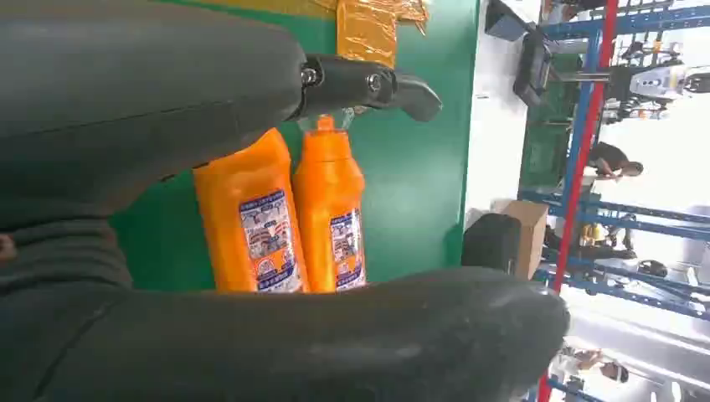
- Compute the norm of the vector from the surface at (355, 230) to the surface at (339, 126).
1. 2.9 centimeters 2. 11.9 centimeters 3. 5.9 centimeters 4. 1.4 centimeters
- 2
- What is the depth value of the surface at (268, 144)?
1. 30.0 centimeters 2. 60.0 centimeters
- 1
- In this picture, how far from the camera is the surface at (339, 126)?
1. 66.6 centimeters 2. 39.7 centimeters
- 2
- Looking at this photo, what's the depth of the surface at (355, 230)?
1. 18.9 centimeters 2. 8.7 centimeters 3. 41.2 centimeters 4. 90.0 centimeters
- 3
